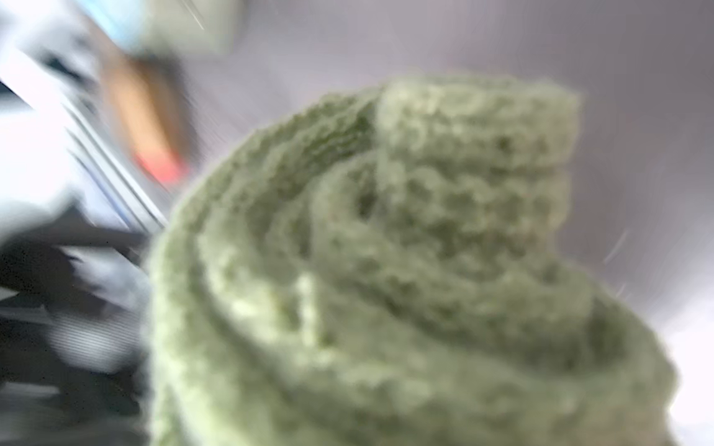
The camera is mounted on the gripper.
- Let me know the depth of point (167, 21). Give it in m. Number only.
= 0.232
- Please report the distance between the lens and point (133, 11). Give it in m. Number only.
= 0.225
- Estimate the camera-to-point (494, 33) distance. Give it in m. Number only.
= 0.144
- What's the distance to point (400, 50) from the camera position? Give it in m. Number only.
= 0.180
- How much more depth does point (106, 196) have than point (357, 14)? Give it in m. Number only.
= 0.360
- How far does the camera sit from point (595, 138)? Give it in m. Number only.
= 0.127
